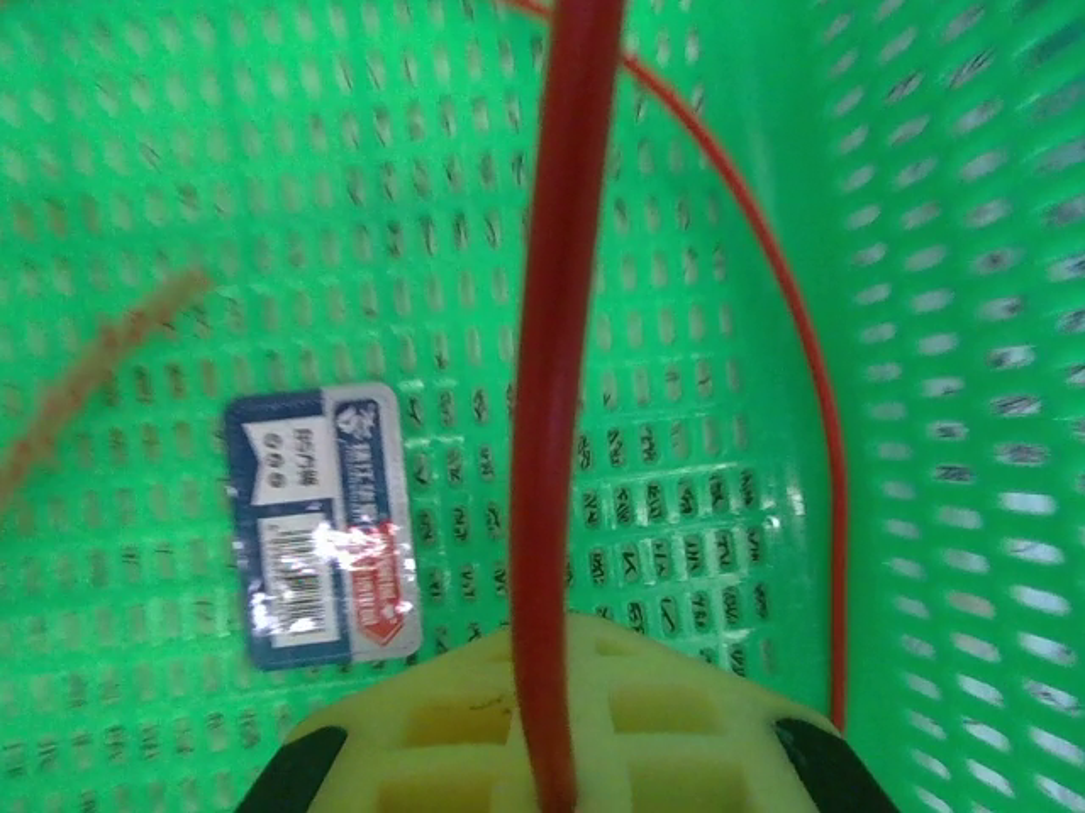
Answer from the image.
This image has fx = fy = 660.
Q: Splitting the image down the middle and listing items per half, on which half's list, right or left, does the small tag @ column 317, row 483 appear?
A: left
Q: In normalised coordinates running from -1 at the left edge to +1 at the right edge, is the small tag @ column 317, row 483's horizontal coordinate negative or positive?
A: negative
